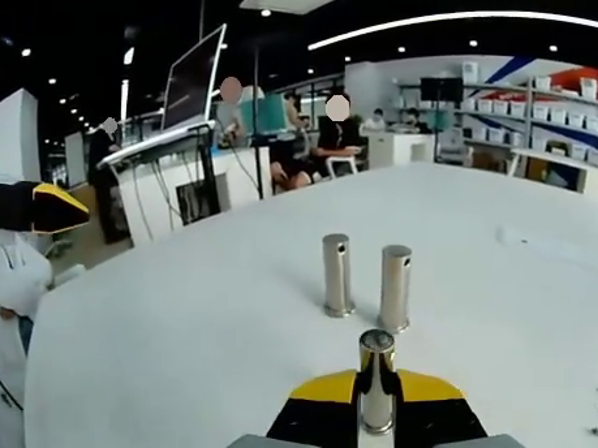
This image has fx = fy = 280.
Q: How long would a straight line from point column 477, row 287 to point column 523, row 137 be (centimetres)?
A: 502.5 cm
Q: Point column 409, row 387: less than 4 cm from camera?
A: no
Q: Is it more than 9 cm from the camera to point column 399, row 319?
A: yes
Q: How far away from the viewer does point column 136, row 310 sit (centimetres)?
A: Roughly 24.6 cm from the viewpoint.
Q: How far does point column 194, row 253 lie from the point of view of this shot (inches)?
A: Around 14.3 in.
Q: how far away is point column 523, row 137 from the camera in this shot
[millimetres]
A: Close to 3389 mm.
